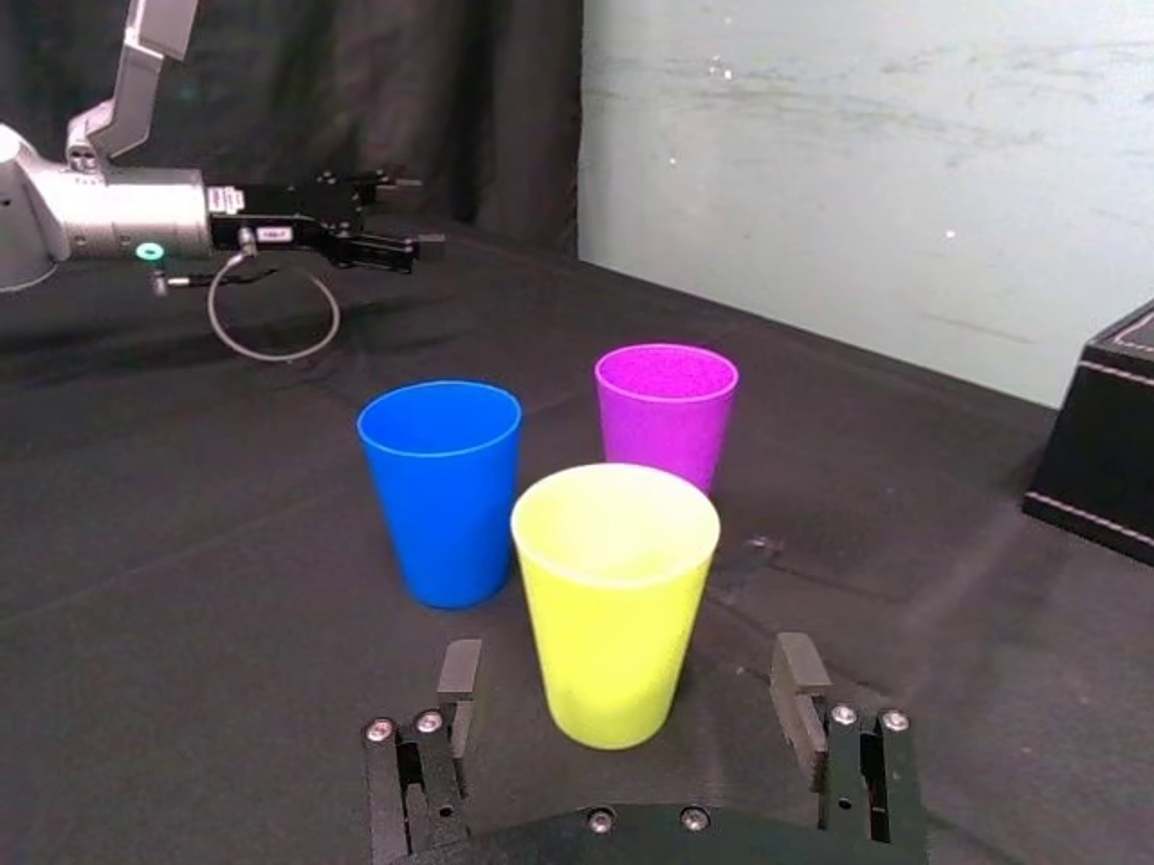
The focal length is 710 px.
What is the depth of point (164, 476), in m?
0.39
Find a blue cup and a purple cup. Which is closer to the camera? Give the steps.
Blue cup: pixel (440, 489), depth ≈ 25.9 cm
Purple cup: pixel (668, 413), depth ≈ 29.6 cm
Comparison: 25.9 < 29.6
Closer: blue cup
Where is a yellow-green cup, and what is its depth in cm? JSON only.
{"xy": [613, 606], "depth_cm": 19.4}
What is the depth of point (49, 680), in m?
0.26
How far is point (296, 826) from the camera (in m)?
0.21
